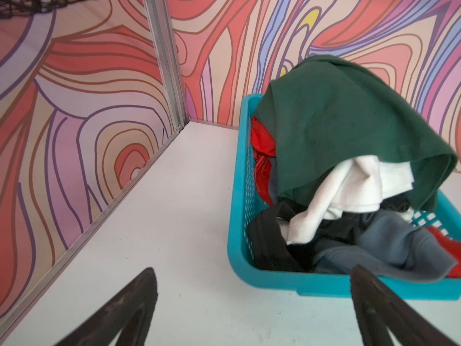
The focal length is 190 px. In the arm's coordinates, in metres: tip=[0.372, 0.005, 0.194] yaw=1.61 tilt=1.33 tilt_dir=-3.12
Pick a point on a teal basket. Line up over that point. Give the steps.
Teal basket: at (325, 285)
Spot straight below the gripper: below the picture
Offset right in the picture ≈ 0.072 m
Offset up in the picture ≈ 0.027 m
Picture right, in the arm's axes = (cos(yaw), sin(yaw)) = (cos(1.61), sin(1.61)) = (-0.039, 0.999)
Picture up, in the arm's axes = (-sin(yaw), cos(yaw)) = (-0.999, -0.039)
Move = offset right · picture right + offset up · picture up = 0.072 · (-0.039, 0.999) + 0.027 · (-0.999, -0.039) = (-0.030, 0.071) m
Target = tip + move = (0.372, 0.005) + (-0.030, 0.071) = (0.342, 0.076) m
Length of the move = √((-0.030)² + 0.071²) = 0.077 m
Lined up to begin with (within 0.02 m)? 0.077 ≥ 0.02, so no
